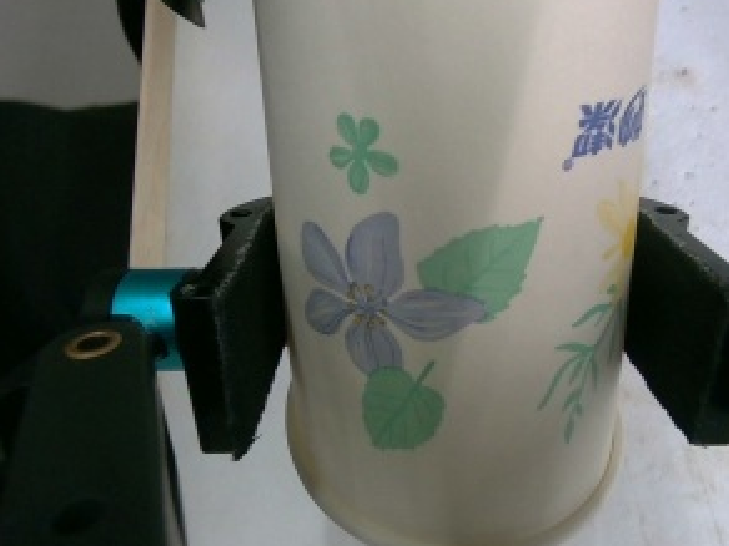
Operator: Give me the range from the camera to the point at column 320, row 148. Reply in plain English.
Robot: From the viewpoint of this photo, the point at column 320, row 148 is 77 millimeters away.
Operator: how far past the point at column 181, row 347 is the point at column 243, row 16, depth-wise
Reply in plain English.
Robot: The camera's distance to the point at column 243, row 16 is greater than its distance to the point at column 181, row 347 by 148 millimeters.
Operator: dist the point at column 108, row 355 to the point at column 523, row 110? Reply in plain English.
Robot: The Euclidean distance from the point at column 108, row 355 to the point at column 523, row 110 measures 62 millimeters.
Operator: What's the camera depth reading for the point at column 538, row 285? Reply in plain English.
Robot: Looking through the camera, the point at column 538, row 285 is about 77 millimeters away.
Operator: If I drew a straight line from the point at column 538, row 285 to the point at column 243, row 16, how long would it be? Reply in plain English.
Robot: The Euclidean distance from the point at column 538, row 285 to the point at column 243, row 16 measures 200 millimeters.
Operator: Given the point at column 108, row 355 and the point at column 635, row 482, return the one closer to the camera. Reply in plain English.
Robot: Checking the point at column 108, row 355 against the point at column 635, row 482, the one with less depth is the point at column 108, row 355.
Operator: Give an estimate of the distance between the point at column 320, row 148 and the point at column 181, row 347. Reply in plain English.
Robot: distance from the point at column 320, row 148 to the point at column 181, row 347 is roughly 35 millimeters
